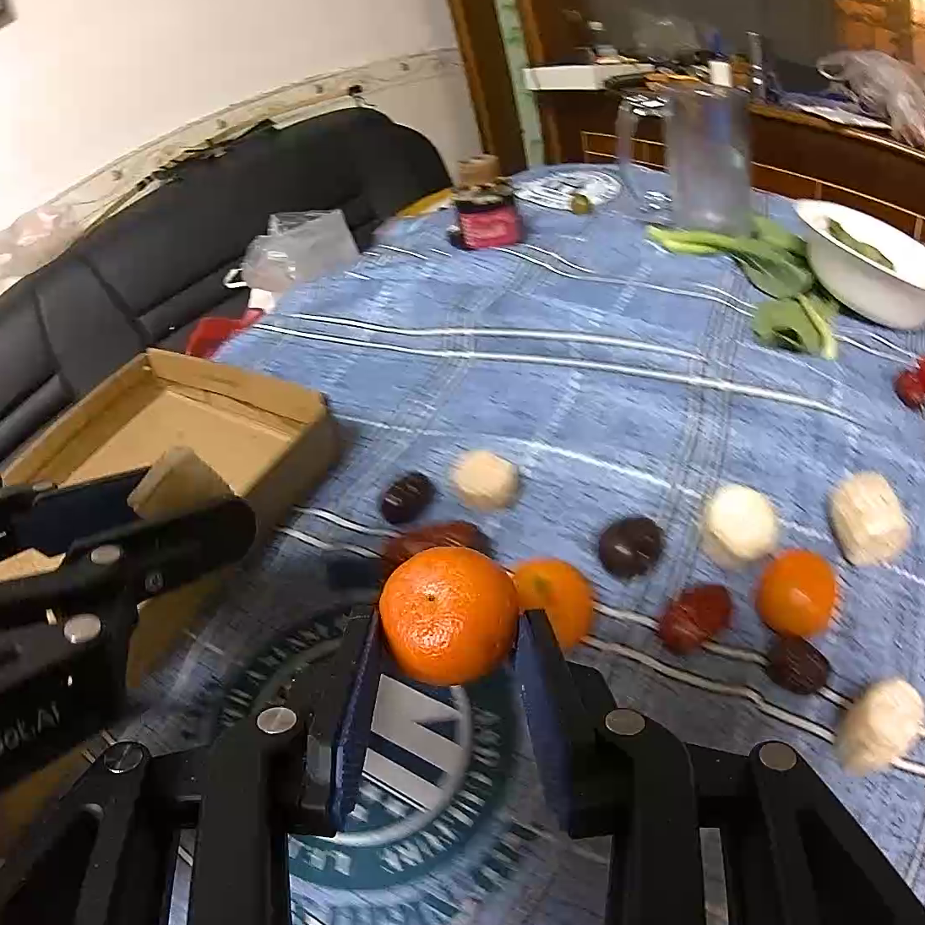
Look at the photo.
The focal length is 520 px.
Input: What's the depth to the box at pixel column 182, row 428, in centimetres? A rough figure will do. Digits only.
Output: 33
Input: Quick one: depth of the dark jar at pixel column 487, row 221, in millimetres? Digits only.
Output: 416
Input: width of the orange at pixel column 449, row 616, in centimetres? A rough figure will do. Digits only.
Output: 3
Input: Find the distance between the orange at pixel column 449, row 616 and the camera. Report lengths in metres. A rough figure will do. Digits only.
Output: 0.11
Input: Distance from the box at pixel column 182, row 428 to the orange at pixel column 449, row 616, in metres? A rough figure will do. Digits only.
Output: 0.29
